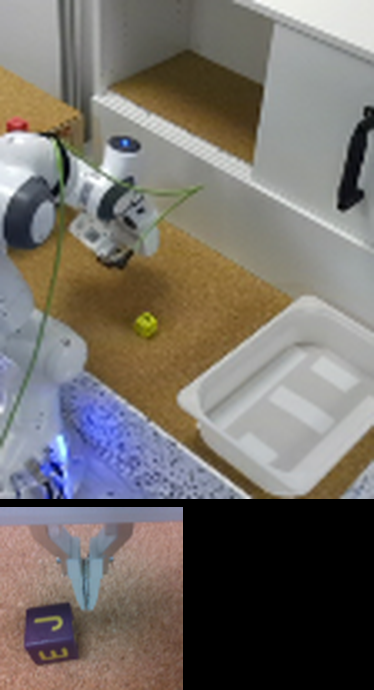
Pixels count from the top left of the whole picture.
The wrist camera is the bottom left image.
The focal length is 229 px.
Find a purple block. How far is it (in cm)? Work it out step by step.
Pixel: (48, 632)
Edges: (45, 605), (53, 659)
Size in the image = √((53 - 45)² + (659 - 605)²) = 55 px
Real size ≈ 4.1 cm
Distance = focal length × real size / size in the image = 229 × 4.1 / 55 = 17.1 cm
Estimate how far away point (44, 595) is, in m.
0.228
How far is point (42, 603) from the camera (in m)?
0.222
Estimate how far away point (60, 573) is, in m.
0.244
